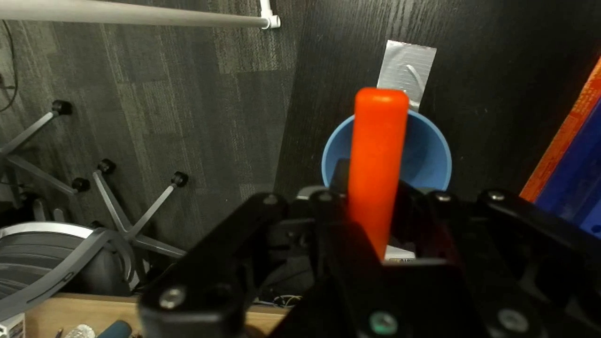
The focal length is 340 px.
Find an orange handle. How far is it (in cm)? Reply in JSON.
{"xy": [381, 103], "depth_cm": 12.3}
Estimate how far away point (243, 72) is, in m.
1.121
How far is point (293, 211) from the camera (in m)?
0.125
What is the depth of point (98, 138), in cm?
135.2
